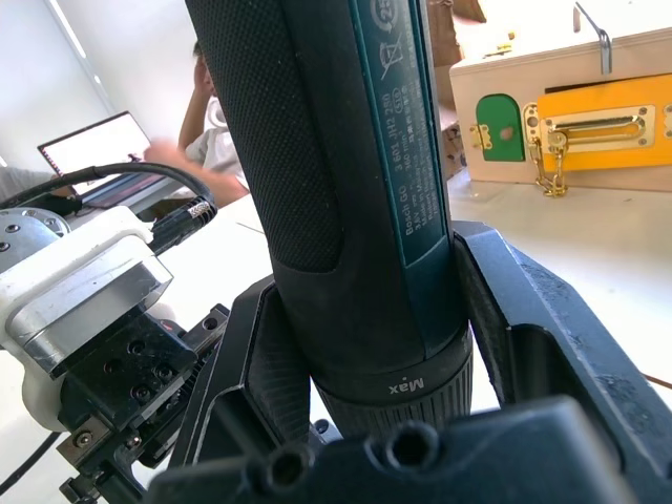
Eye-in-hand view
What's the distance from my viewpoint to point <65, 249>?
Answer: 11.1 cm
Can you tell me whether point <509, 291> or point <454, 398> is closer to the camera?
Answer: Point <509, 291>
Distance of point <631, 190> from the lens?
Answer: 36.6 cm
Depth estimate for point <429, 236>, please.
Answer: 6.9 cm
